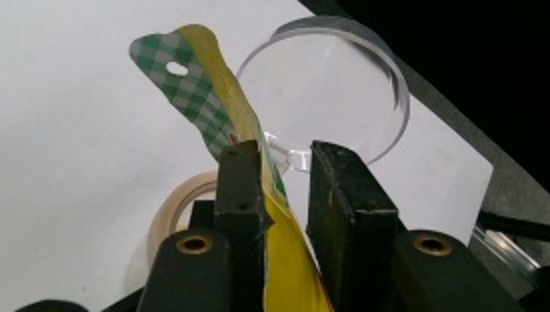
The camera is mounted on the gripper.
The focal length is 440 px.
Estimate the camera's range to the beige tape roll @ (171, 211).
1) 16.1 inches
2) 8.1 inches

2) 8.1 inches

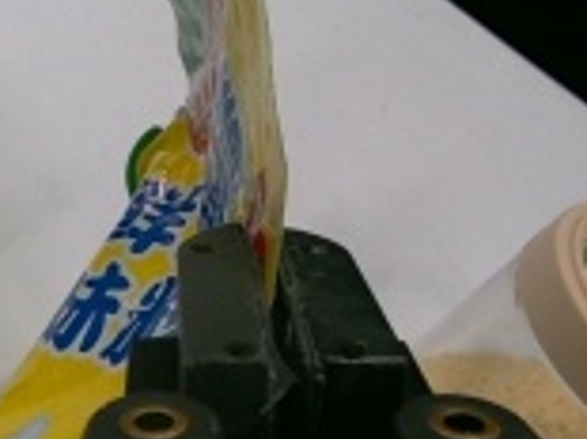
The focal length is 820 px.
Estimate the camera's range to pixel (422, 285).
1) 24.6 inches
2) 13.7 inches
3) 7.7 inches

2) 13.7 inches

